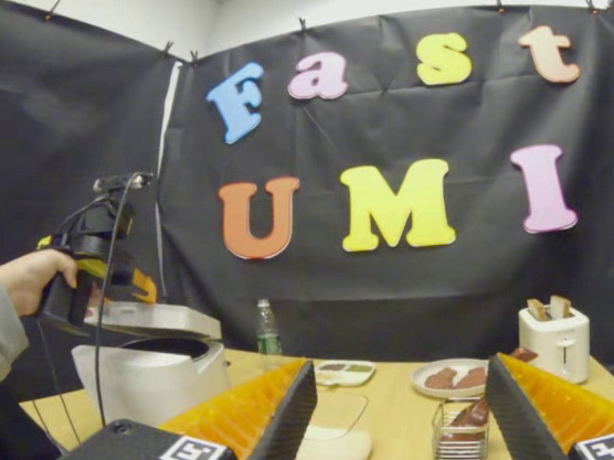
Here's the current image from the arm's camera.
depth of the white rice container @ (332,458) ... 44.1 centimetres
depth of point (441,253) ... 104.4 centimetres
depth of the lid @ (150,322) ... 42.0 centimetres
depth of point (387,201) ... 114.4 centimetres
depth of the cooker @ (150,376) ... 45.5 centimetres
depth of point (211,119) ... 146.8 centimetres
